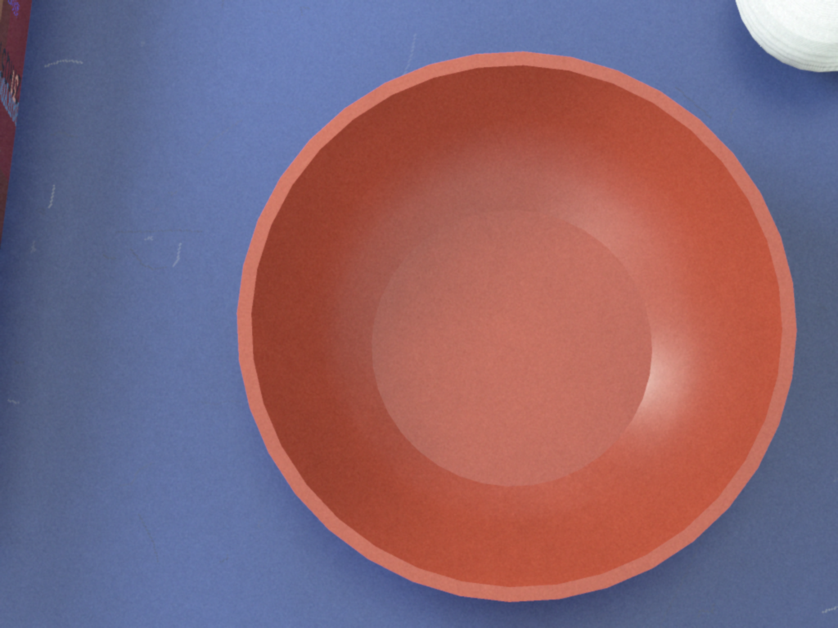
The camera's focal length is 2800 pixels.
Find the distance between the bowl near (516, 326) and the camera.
24.4 inches
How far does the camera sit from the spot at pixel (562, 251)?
24.6 inches
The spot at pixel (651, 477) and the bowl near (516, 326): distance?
1.8 inches
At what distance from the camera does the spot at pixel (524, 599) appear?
22.8 inches
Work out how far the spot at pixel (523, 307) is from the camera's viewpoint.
24.5 inches
